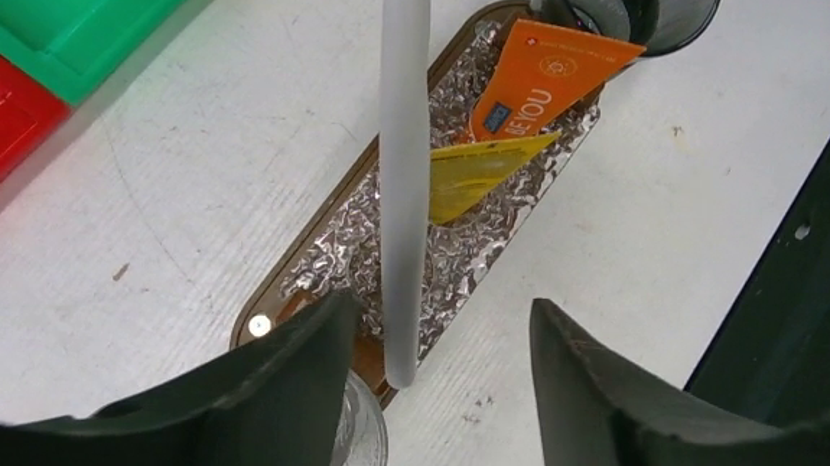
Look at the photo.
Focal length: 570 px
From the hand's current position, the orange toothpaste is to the right.
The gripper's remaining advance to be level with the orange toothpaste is 10.3 centimetres.
